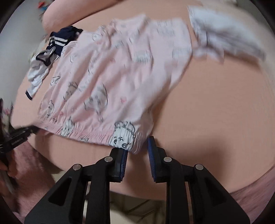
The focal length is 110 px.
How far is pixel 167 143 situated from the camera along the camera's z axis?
0.116m

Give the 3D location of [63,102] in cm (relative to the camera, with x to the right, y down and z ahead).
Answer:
(-14.2, -2.0, 17.2)

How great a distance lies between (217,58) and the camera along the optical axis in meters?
0.130

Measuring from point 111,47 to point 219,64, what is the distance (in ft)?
0.687

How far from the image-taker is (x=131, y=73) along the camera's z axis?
15.4 cm

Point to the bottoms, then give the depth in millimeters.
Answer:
(123,83), 152 millimeters

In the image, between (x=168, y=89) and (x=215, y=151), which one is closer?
(x=215, y=151)

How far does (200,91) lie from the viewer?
0.123m

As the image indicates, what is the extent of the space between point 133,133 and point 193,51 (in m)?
0.170

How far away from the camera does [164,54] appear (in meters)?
0.151

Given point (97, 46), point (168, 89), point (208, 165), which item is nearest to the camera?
point (208, 165)

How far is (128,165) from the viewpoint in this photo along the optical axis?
0.119m

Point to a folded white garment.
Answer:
(223,34)

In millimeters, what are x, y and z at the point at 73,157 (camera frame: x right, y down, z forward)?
(-105, 74, 141)

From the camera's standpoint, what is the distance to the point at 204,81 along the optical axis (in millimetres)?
126

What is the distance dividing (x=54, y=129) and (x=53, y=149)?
42 mm

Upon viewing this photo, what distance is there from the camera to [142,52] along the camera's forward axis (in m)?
0.163

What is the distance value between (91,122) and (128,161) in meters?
0.079

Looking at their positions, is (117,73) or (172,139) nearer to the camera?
(172,139)
